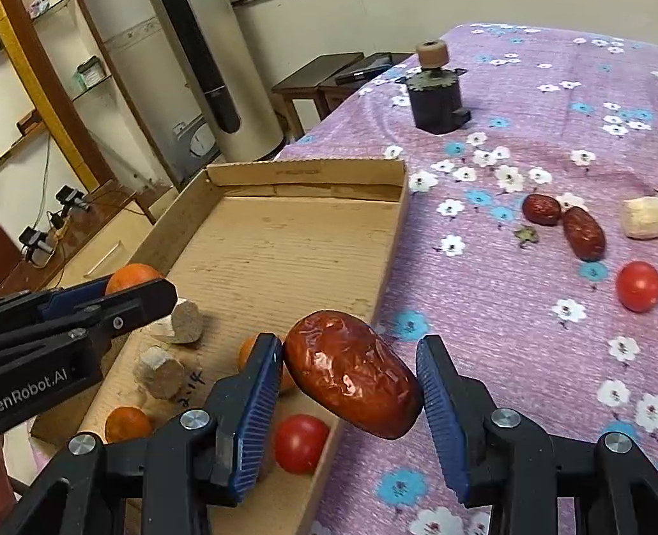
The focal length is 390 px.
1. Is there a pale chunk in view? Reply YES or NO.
YES.
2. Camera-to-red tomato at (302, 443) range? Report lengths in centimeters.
Approximately 18.2 cm.
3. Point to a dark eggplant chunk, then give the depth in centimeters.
Not in view.
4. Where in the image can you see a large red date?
(353, 373)
